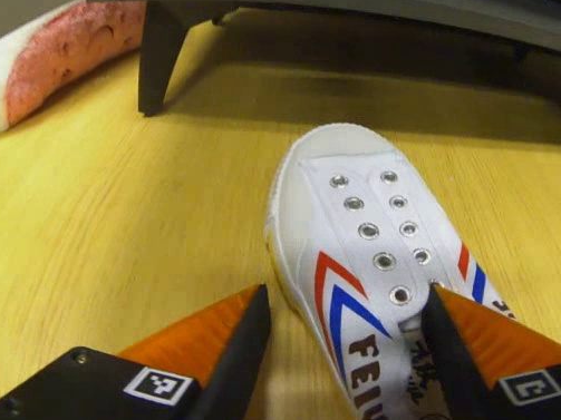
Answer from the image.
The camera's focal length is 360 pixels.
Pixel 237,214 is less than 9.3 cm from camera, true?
no
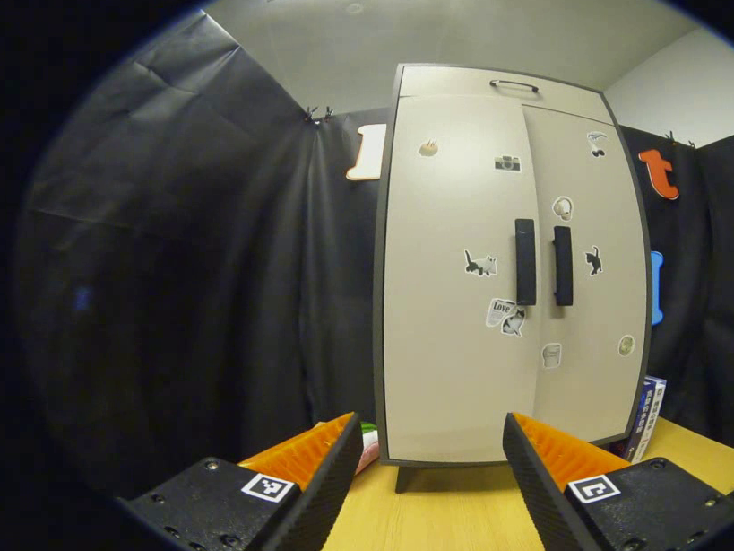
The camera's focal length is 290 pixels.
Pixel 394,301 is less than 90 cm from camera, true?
yes
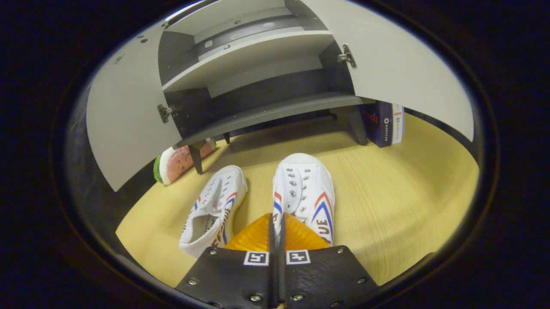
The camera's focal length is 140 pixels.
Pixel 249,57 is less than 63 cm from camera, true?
yes
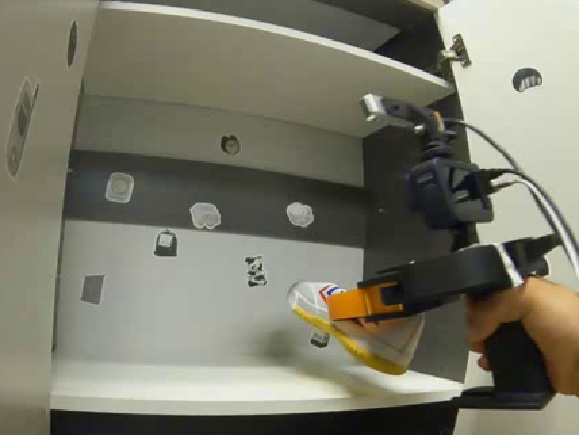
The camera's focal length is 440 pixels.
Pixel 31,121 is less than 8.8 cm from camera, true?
no
